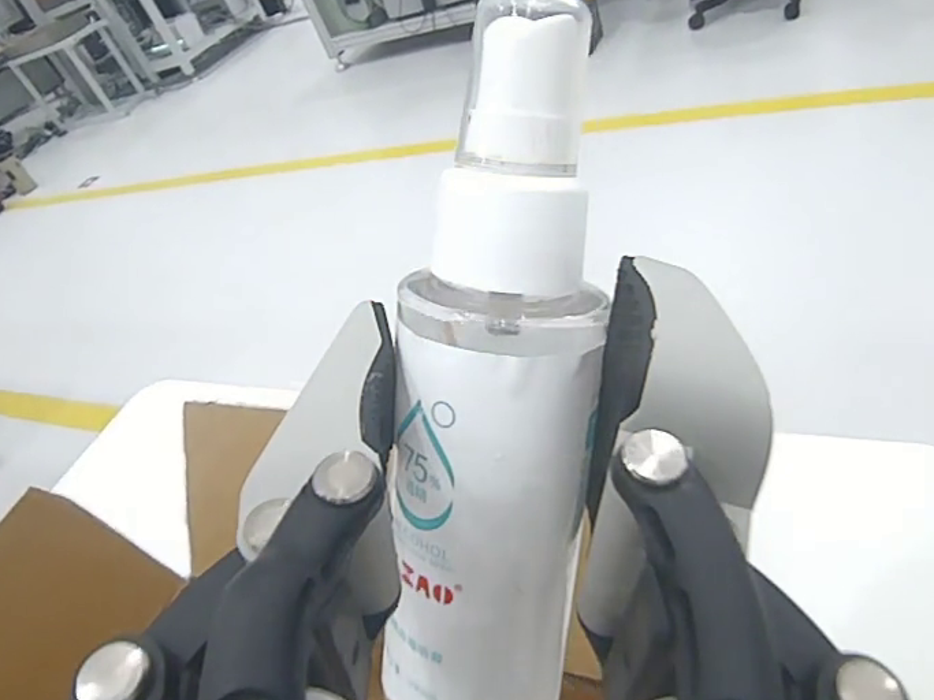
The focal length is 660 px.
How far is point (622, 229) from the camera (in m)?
1.892
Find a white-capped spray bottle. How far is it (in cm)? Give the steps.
Position in the image: (503, 326)
Edges: (398, 363), (599, 371)
Size in the image = √((599 - 398)² + (371 - 363)²) = 201 px
Actual size ≈ 3.5 cm
Distance from the camera = focal length · actual size / size in the image = 660 · 3.5 / 201 = 11.5 cm
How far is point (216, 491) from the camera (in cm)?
42.1
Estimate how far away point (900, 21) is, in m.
2.311
